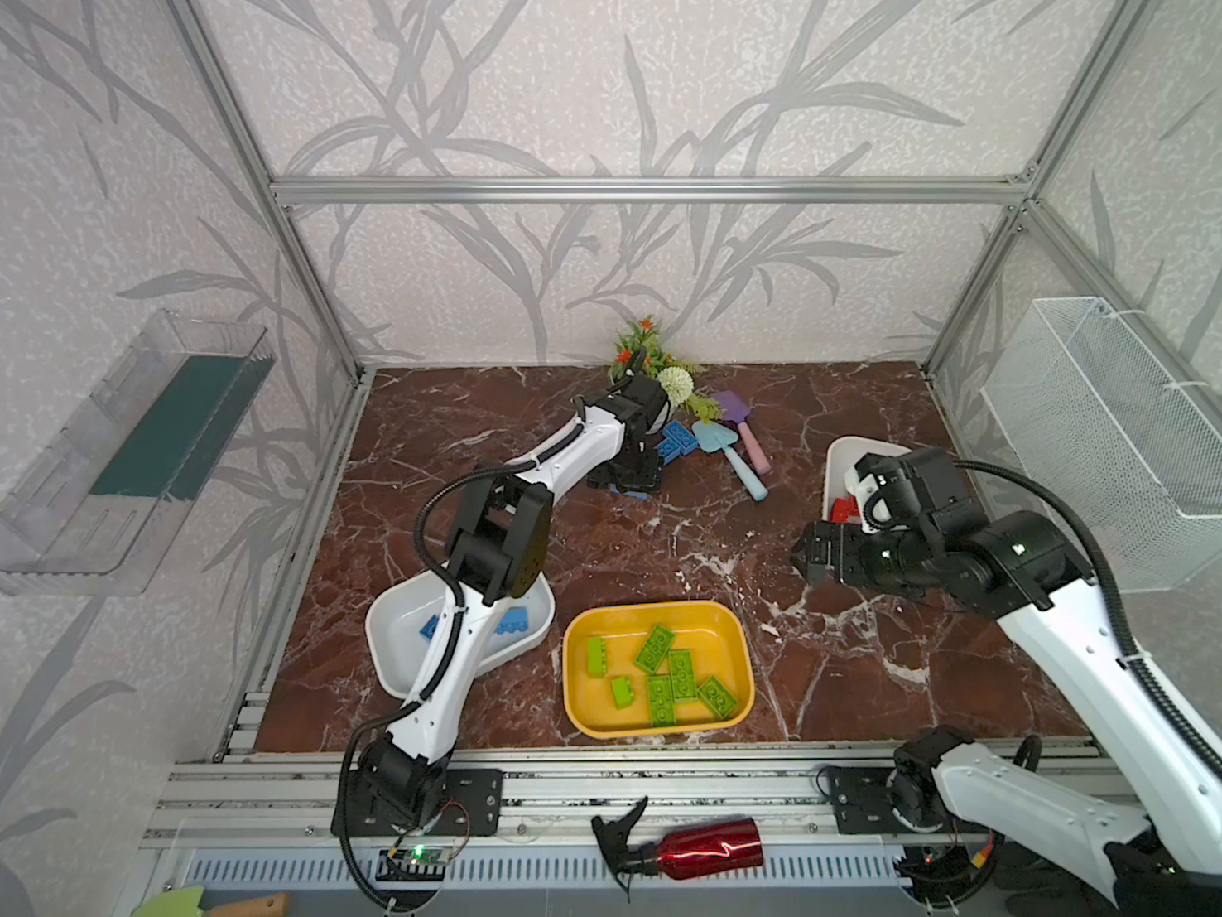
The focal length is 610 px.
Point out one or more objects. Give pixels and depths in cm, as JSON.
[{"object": "green lego row", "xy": [623, 692], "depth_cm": 81.0}, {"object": "green lego", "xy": [653, 649], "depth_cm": 85.2}, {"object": "green lego pair", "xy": [680, 685], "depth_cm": 81.9}, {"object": "aluminium base rail", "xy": [552, 798], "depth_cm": 76.5}, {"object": "yellow tray", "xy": [632, 668], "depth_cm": 84.6}, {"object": "teal toy shovel", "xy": [711, 437], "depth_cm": 109.0}]
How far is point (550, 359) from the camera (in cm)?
126.5
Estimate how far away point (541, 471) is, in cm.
65.5
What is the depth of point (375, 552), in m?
0.97
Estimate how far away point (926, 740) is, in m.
0.68
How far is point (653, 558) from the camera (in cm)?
96.5
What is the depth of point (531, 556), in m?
0.62
